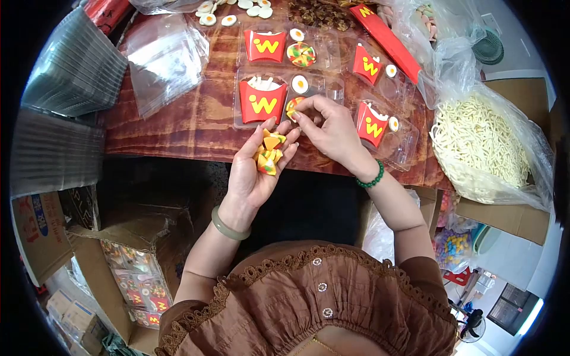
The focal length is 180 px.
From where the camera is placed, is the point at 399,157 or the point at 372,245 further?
the point at 372,245

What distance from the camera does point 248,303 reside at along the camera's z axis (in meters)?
0.170

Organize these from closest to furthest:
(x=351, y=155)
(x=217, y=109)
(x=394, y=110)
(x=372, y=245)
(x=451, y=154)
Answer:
(x=351, y=155), (x=217, y=109), (x=394, y=110), (x=451, y=154), (x=372, y=245)

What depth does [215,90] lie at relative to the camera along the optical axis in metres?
0.278

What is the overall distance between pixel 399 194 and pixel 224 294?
303mm

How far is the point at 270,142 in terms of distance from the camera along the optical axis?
269 millimetres

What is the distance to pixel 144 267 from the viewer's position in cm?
40.0

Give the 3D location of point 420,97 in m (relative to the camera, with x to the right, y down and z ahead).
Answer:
(0.377, -0.243, 0.380)

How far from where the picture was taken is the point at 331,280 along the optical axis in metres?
0.184

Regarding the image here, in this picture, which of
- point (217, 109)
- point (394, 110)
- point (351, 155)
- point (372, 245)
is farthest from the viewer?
point (372, 245)

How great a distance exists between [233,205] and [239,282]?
0.357 feet

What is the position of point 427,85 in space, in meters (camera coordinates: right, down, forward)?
(0.413, -0.290, 0.368)

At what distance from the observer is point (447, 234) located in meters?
1.032

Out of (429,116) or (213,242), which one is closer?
(213,242)

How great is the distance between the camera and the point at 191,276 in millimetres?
266

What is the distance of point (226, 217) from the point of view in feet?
0.855

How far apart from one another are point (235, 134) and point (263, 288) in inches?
9.69

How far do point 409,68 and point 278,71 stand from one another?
34.7 centimetres

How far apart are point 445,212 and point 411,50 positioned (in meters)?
1.214

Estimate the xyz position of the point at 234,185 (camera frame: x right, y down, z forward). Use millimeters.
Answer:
(-76, 5, 244)

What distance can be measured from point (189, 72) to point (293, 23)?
0.772 ft

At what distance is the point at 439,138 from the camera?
39.8 cm

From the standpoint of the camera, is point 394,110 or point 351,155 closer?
point 351,155
